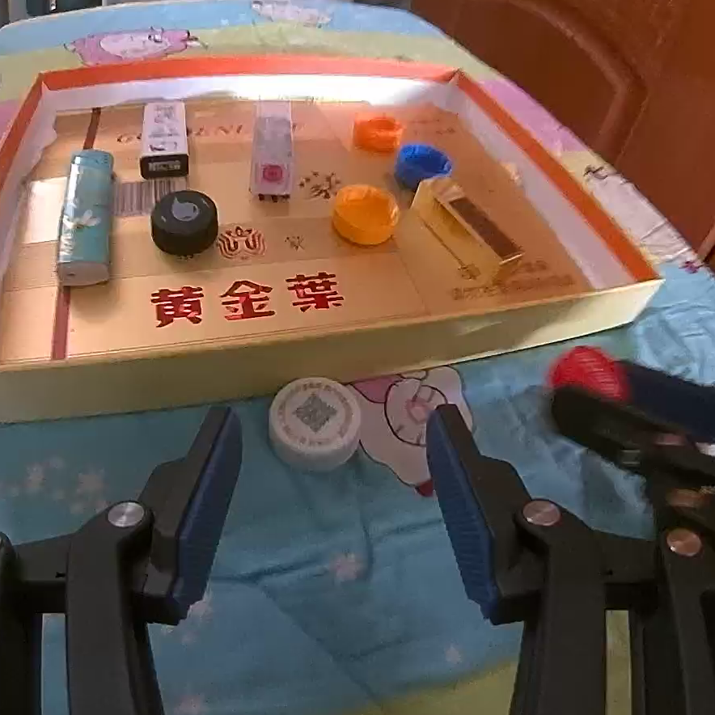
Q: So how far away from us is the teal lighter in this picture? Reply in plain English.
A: From where the picture was taken, the teal lighter is about 199 mm away.
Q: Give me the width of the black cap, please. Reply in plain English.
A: Measured across, the black cap comes to 28 mm.
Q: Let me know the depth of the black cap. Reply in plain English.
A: From where the picture was taken, the black cap is about 200 mm away.
